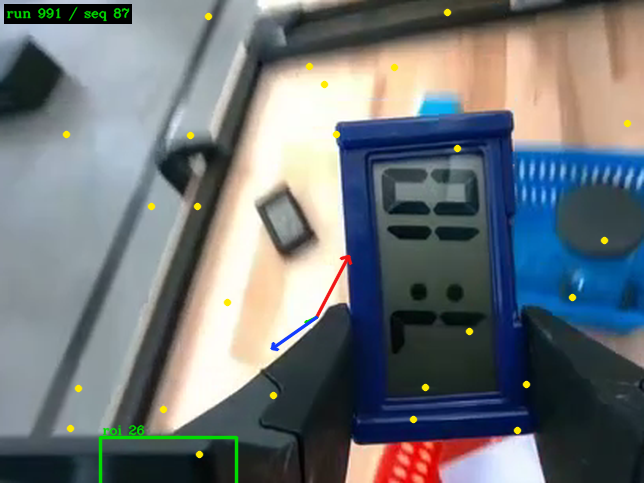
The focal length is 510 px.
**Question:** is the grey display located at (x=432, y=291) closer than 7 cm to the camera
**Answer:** no

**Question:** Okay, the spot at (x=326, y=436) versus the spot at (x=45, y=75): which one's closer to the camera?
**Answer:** the spot at (x=326, y=436)

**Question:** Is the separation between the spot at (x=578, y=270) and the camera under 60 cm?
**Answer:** yes

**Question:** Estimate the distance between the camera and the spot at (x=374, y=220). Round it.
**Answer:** about 10 cm

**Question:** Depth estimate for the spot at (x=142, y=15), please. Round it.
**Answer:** about 270 cm

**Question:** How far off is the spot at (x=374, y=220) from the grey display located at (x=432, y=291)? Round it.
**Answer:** about 2 cm

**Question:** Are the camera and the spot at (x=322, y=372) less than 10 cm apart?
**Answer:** yes

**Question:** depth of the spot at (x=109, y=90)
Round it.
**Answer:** about 245 cm

